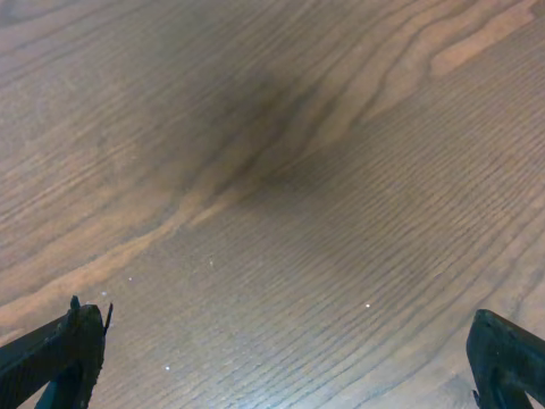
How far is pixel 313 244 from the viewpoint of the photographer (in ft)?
0.87

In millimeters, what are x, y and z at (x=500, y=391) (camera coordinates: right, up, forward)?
(52, -43, 81)

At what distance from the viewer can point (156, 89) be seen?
304 millimetres

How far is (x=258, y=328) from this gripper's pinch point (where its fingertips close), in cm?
16.8

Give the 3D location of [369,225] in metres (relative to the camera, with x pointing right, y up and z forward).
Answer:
(0.070, -0.015, 0.264)

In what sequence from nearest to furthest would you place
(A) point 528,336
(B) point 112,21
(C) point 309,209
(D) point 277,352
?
(A) point 528,336 < (D) point 277,352 < (C) point 309,209 < (B) point 112,21

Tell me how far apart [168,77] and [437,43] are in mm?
222

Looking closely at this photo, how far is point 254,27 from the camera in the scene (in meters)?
0.31

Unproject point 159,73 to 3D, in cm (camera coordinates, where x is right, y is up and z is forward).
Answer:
(-9.3, 10.9, 30.7)

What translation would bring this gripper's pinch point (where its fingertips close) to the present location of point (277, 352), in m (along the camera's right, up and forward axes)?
(0.001, -0.066, 0.155)

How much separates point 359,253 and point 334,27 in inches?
7.38

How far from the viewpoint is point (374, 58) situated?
294mm

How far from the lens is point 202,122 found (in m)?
0.29

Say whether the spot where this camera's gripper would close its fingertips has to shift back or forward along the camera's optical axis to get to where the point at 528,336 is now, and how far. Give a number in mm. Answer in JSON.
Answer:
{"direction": "back", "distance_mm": 20}

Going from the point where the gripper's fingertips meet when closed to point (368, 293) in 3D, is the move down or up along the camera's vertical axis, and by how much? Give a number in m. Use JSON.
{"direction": "down", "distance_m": 0.027}

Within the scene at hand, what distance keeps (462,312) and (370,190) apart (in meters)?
0.10

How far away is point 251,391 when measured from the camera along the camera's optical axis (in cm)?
24.6

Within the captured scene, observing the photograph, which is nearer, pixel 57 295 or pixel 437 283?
pixel 437 283

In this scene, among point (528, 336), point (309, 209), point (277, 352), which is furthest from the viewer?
point (309, 209)

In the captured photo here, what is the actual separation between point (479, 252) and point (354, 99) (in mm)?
146

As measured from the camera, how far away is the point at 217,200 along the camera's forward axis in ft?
0.91

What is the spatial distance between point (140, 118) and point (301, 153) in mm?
133

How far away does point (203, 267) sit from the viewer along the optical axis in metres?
0.27

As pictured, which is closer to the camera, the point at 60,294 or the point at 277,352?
the point at 277,352

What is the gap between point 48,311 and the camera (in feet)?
0.89

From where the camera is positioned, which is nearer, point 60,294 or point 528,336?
point 528,336

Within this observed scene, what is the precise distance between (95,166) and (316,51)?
0.20 metres
